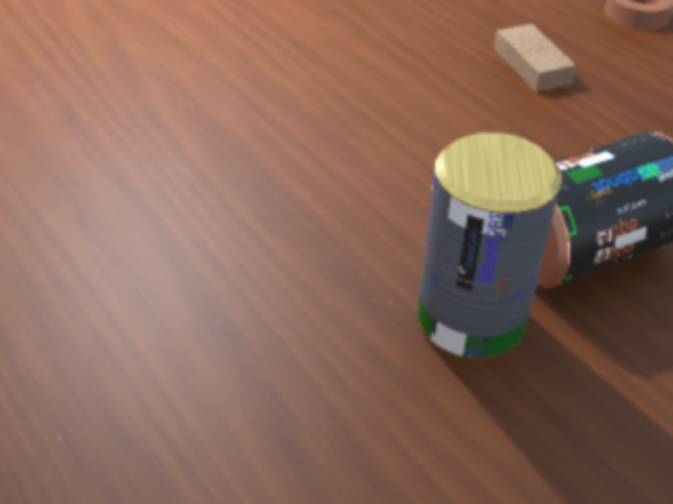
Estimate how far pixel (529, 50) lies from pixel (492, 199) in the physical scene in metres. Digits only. 0.340
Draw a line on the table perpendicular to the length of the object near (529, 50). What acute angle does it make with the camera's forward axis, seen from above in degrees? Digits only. 69
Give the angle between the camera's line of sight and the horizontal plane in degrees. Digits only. 44
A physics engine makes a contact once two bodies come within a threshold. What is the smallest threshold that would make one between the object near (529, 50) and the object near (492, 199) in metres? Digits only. 0.231
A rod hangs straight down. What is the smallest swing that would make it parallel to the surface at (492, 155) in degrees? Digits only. 90
